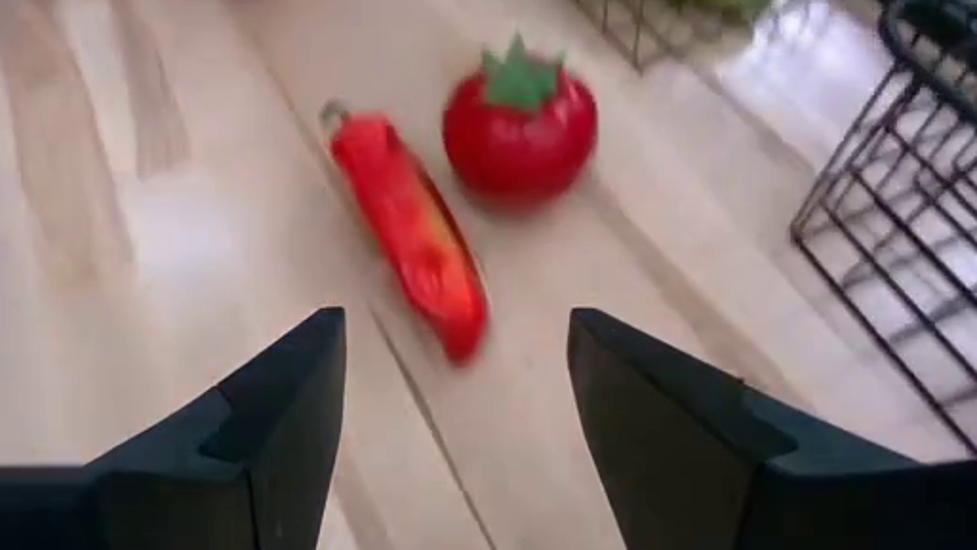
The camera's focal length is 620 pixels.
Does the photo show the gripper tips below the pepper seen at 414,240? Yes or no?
yes

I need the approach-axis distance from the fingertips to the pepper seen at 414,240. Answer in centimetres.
approx. 14.4 centimetres

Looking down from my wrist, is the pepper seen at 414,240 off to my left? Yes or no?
yes

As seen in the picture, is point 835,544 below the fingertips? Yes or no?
yes

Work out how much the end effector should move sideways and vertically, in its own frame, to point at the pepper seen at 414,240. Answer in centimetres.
1.0 centimetres to the left, 3.7 centimetres down

